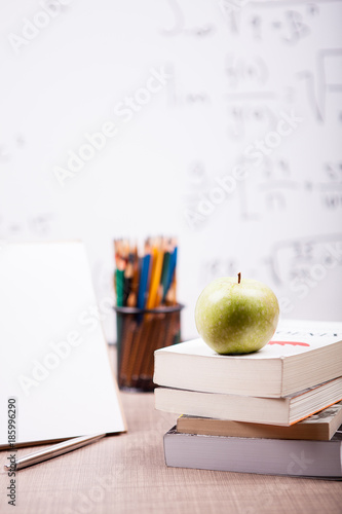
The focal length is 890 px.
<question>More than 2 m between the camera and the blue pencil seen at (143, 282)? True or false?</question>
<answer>false</answer>
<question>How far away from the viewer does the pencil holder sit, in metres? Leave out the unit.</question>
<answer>1.053</answer>
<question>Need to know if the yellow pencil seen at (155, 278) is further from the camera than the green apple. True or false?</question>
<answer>true</answer>
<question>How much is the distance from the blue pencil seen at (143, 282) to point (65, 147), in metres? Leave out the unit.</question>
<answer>0.418</answer>
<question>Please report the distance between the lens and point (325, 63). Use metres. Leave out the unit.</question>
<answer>1.409</answer>
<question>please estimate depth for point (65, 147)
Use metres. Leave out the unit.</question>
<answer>1.408</answer>
